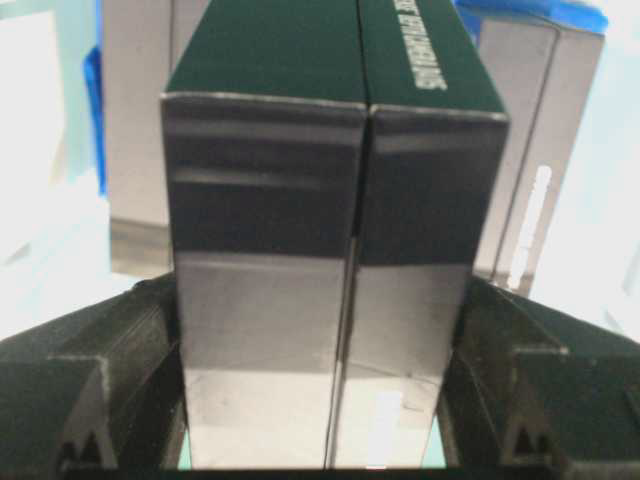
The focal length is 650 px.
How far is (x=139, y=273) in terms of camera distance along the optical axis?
326mm

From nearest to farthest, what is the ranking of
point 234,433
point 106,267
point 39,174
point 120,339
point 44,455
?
point 44,455
point 120,339
point 234,433
point 39,174
point 106,267

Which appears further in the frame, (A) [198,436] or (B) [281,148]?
(A) [198,436]

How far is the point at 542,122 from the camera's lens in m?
0.28

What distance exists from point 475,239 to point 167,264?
236 millimetres

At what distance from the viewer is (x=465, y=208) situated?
0.10 meters

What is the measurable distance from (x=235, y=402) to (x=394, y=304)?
0.135ft

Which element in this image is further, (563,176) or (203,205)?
(563,176)

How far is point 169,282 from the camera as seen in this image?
5.17 inches

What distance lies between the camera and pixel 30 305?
0.32 meters

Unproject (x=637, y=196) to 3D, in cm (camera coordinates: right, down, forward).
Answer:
(16.1, -2.6, 32.5)

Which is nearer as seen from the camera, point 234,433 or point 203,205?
point 203,205

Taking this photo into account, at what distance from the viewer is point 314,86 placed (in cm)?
9.7

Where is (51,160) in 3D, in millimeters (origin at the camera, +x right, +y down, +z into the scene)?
(-133, -45, 327)

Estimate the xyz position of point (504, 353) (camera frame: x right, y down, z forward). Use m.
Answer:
(0.028, 0.015, 0.096)

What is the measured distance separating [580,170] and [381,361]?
292 mm

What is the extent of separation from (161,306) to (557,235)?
32.6 centimetres

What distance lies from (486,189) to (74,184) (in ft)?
0.99

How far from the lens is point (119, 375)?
0.317 ft

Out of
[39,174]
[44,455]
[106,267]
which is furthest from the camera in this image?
[106,267]

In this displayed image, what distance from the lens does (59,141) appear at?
1.087ft

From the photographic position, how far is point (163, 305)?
0.383ft

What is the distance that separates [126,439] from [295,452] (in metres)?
0.04
